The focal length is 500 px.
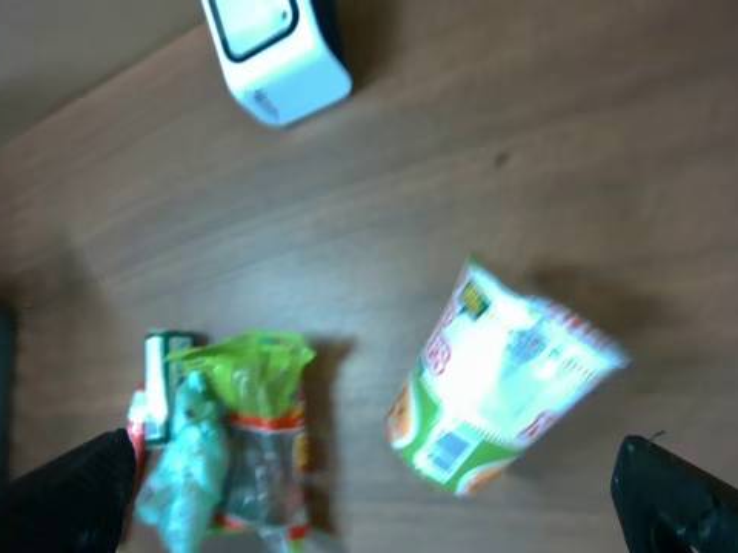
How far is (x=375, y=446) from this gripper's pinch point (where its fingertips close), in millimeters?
263

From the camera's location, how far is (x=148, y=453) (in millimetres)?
452

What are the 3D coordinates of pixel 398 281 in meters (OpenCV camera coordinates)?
(0.022, 0.004, 0.355)

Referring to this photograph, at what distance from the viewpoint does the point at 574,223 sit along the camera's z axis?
0.303 meters

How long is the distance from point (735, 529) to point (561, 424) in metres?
0.241

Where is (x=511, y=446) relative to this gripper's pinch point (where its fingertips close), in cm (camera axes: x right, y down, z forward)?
(6.9, 4.8, 14.7)

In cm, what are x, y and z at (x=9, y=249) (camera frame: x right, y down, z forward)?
(-45.9, -3.4, 63.6)

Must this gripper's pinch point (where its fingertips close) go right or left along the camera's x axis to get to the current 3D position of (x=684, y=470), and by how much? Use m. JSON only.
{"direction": "right", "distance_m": 0.047}

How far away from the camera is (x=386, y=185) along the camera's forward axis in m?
0.373

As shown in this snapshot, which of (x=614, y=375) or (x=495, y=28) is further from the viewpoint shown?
(x=495, y=28)

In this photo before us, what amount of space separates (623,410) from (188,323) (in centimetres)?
35.5

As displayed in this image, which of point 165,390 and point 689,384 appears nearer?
point 689,384

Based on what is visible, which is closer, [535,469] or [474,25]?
[535,469]

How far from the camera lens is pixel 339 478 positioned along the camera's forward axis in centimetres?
35.5

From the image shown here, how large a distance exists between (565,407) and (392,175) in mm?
208

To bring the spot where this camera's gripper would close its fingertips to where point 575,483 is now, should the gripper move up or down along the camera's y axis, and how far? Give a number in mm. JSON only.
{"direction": "down", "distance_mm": 83}

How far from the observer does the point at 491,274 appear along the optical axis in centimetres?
32.3

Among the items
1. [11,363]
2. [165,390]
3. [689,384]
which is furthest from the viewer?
[11,363]

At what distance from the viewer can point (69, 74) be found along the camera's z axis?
1.894ft

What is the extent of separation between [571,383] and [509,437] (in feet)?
0.130

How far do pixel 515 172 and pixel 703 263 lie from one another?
0.394 feet

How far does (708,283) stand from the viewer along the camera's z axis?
0.264 meters

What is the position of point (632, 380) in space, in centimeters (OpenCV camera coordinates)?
(14.7, 5.8, 27.4)

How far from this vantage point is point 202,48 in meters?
0.506

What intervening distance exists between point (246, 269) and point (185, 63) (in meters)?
0.249

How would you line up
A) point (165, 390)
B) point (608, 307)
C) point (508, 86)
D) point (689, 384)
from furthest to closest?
point (165, 390)
point (508, 86)
point (608, 307)
point (689, 384)

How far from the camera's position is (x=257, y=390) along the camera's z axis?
1.149ft
